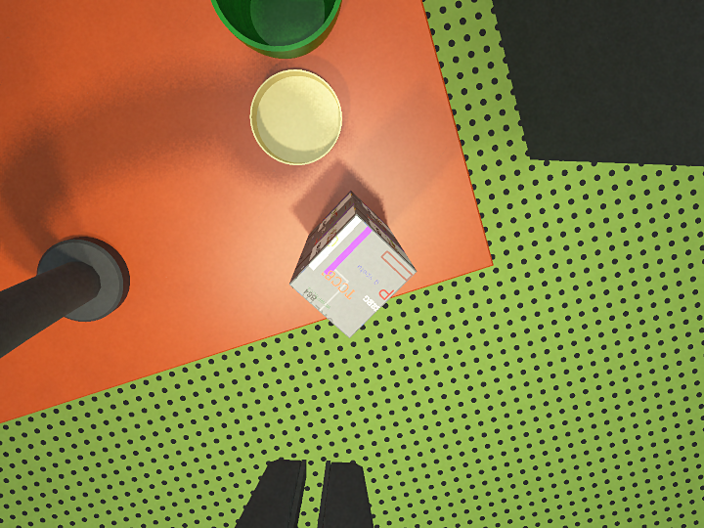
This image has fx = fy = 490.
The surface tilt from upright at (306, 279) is 90 deg.
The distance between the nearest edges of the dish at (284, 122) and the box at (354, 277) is 0.044 m.
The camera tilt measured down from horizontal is 77 deg.
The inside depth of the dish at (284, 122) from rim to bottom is 0.029 m.
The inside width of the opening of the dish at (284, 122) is 0.085 m.
